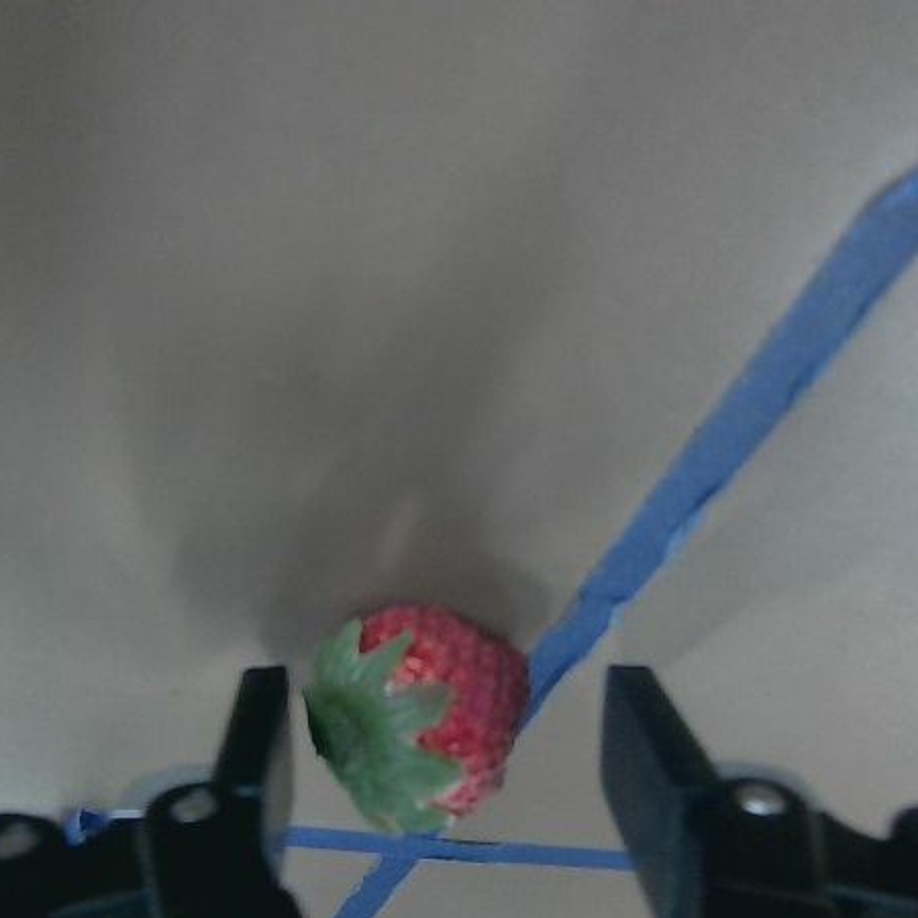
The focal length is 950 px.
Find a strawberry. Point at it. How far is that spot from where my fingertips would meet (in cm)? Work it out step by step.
Where the fingertips would meet: pixel (447, 718), depth ≈ 15.9 cm
Strawberry: pixel (415, 698), depth ≈ 12.8 cm
Ahead = object depth - fingertip depth = 12.8 - 15.9 = -3.1 cm
Right of the fingertips ≈ -0.7 cm
Down from the fingertips ≈ -1.0 cm
Distance = √(ahead² + right² + down²) = √((-3.1)² + (-0.7)² + (-1.0)²) = 3.3 cm
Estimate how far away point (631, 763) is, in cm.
13.3
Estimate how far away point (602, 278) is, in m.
0.11
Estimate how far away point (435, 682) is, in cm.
13.0
